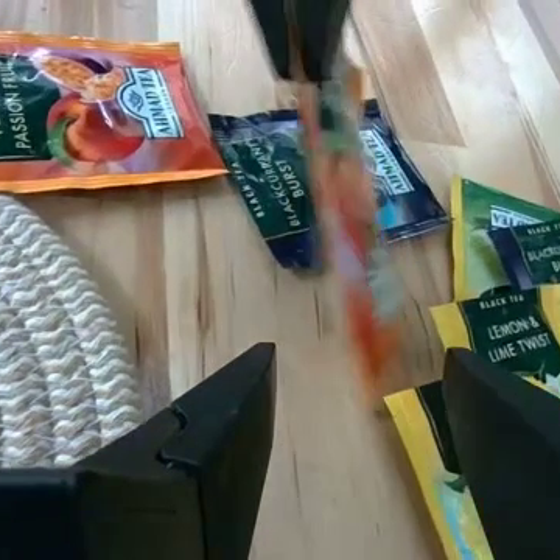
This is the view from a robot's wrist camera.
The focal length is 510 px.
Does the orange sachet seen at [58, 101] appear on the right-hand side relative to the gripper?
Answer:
No
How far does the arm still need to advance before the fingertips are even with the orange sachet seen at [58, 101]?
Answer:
69 mm in the pointing direction.
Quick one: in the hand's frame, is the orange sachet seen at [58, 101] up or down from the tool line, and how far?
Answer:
You'd move 55 mm up.
